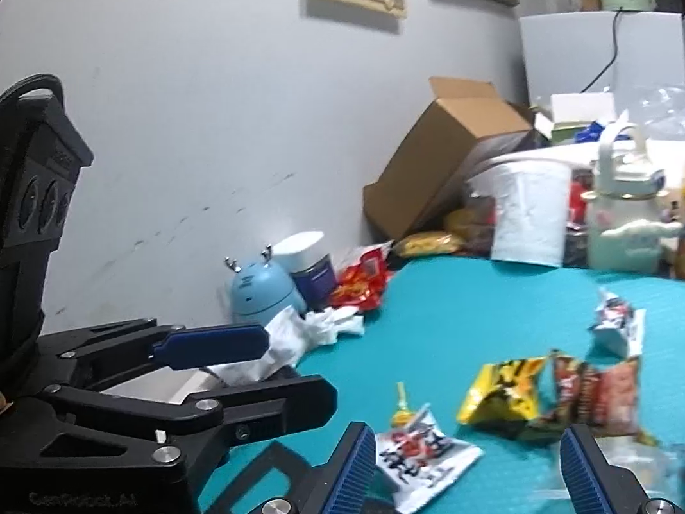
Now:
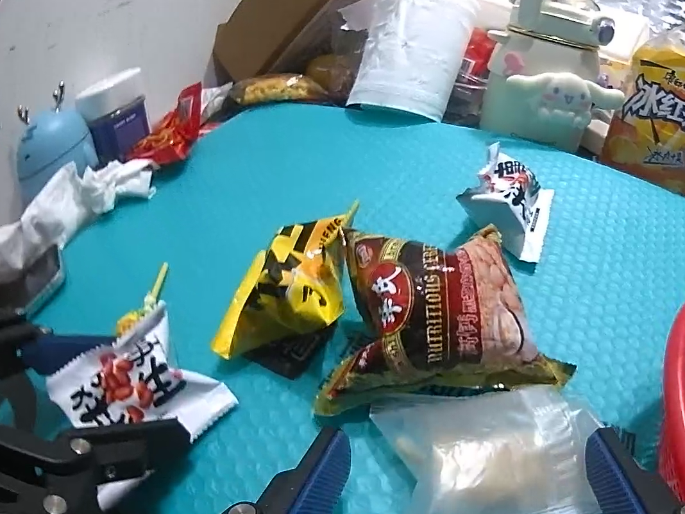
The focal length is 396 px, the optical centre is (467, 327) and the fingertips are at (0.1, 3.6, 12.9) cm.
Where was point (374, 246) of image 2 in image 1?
[565, 362]
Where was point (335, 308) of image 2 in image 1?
[533, 412]
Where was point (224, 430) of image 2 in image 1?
[476, 466]
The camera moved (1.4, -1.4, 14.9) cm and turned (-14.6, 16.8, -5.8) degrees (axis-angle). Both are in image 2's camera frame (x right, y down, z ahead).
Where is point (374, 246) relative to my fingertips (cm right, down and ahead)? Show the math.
Match in image 1: (565, 362)
Lens distortion: too large to triangulate
Estimated depth ≈ 14.3 cm
Right of the camera ≈ -3.5 cm
Down from the camera ≈ -3.0 cm
From the fingertips = (right, down, depth) - fingertips = (-3.5, -3.0, 14.3) - (0.1, 3.6, 12.9) = (-3.6, -6.6, 1.4) cm
Between the fingers? no
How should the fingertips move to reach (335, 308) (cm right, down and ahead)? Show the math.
Match in image 1: (533, 412)
Lens distortion: too large to triangulate
Estimated depth ≈ 14.4 cm
Right of the camera ≈ -5.0 cm
Down from the camera ≈ -0.7 cm
From the fingertips = (right, down, depth) - fingertips = (-5.0, -0.7, 14.4) - (0.1, 3.6, 12.9) = (-5.1, -4.3, 1.5) cm
Between the fingers? no
